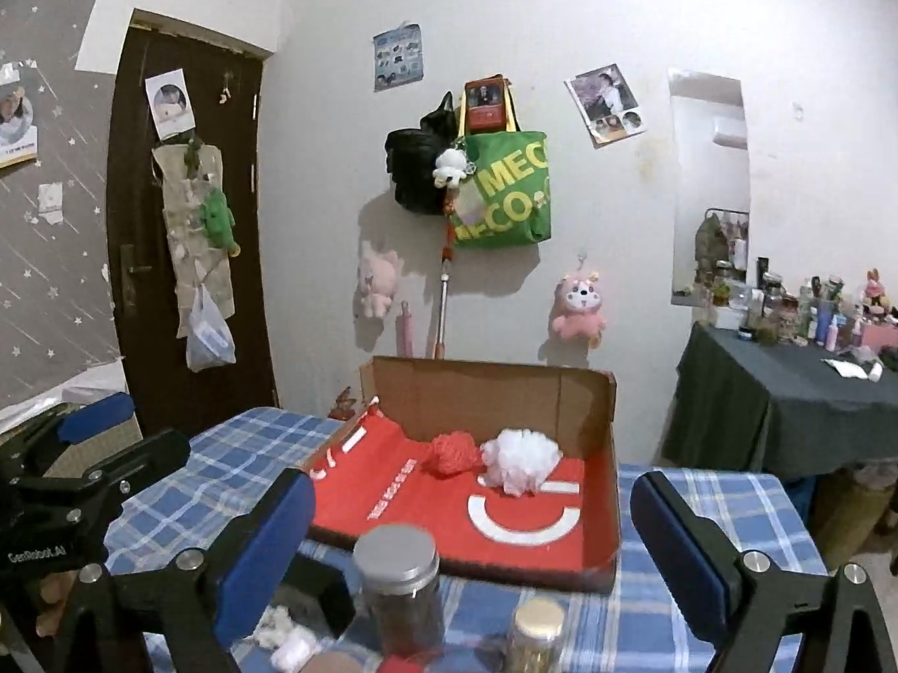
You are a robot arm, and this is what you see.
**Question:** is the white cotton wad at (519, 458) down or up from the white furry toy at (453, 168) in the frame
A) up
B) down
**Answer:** B)

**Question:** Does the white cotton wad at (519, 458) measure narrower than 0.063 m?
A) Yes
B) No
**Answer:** B)

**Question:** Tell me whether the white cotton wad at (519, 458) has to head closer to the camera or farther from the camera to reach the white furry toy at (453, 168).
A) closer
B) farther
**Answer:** B)

